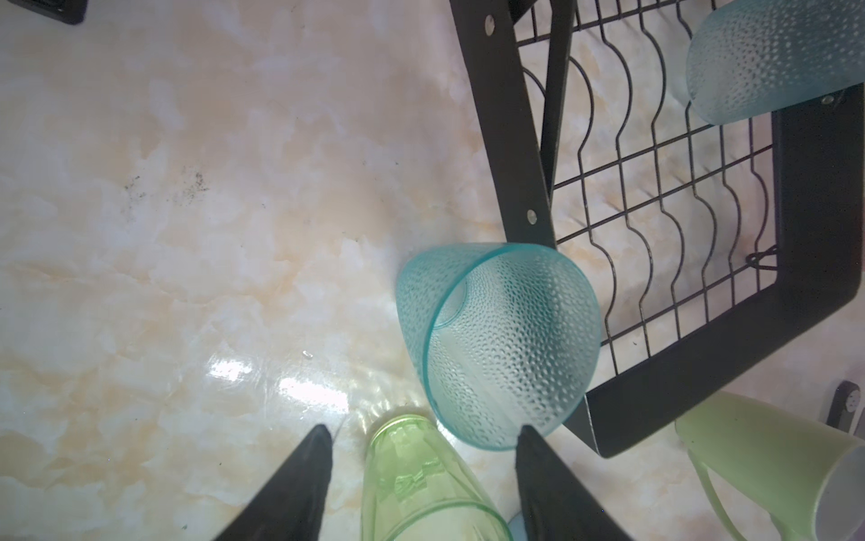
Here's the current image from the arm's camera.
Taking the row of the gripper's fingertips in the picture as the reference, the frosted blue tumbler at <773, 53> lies above it.
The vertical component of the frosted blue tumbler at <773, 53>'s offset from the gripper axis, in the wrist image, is 4.6 inches up.
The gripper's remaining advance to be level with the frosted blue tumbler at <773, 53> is 6.4 inches.
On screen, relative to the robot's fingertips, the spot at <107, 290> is higher.
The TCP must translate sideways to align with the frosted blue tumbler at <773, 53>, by 8.8 inches right.
